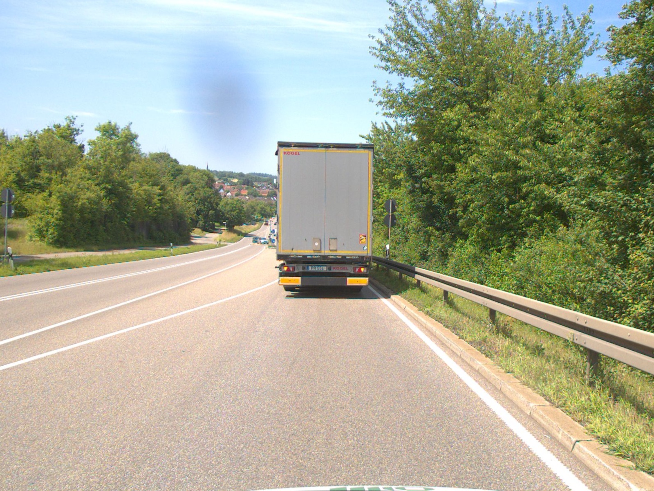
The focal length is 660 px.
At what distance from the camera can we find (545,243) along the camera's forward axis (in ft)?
53.8

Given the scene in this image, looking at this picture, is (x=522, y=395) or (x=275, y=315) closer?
(x=522, y=395)

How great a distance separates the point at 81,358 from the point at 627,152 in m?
8.77

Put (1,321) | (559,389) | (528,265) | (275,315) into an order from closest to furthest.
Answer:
(559,389) < (1,321) < (275,315) < (528,265)

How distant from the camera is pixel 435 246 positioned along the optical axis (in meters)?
29.4

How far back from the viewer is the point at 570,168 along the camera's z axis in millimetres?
15345

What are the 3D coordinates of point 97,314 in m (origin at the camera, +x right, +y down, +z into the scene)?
(-4.59, 1.32, 13.37)

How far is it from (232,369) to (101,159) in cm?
6738

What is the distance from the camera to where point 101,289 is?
63.9ft

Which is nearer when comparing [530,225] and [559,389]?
[559,389]

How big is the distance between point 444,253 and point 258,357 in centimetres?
2121

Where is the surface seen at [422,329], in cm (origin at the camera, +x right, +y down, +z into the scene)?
(166, 140, 1144)

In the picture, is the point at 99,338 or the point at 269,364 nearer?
the point at 269,364

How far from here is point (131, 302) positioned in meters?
15.8

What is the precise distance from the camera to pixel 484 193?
19.5m

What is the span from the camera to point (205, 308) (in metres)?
14.7

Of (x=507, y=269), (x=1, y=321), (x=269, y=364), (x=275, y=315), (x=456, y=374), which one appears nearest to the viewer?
(x=456, y=374)

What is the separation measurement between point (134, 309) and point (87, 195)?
5199cm

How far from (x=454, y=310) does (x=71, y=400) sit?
882 cm

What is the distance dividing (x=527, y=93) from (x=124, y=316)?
1208 cm

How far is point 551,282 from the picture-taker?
564 inches

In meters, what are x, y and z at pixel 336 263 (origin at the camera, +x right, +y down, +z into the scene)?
(0.31, 0.54, 20.87)

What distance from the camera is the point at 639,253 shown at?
34.0ft
